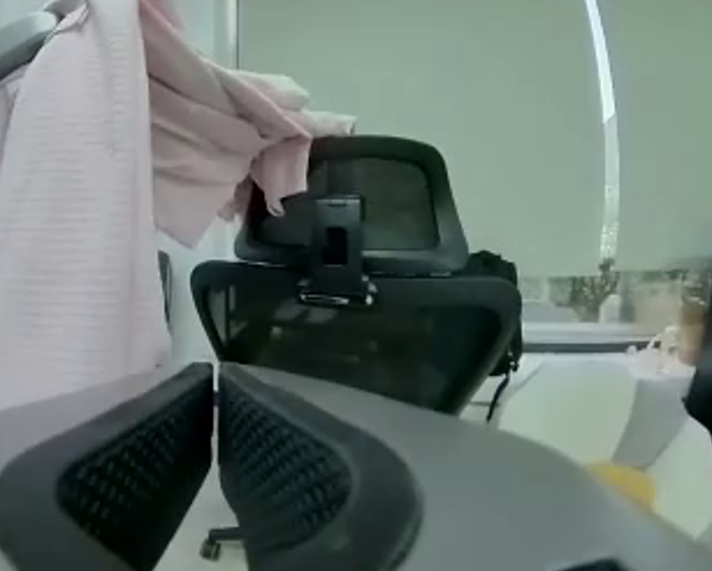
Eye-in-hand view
- the spot at (462, 119) observed depth (m): 1.51
- camera-to-spot at (460, 344) distance (m): 0.56
- distance between the spot at (462, 119) and the spot at (446, 87) (m): 0.16
- the spot at (404, 117) depth value (m): 1.53
- greater camera distance (the spot at (376, 214), the spot at (286, 33)): spot at (286, 33)
- camera range to the spot at (446, 87) (m): 1.47
- distance camera to the spot at (202, 31) (m): 1.29
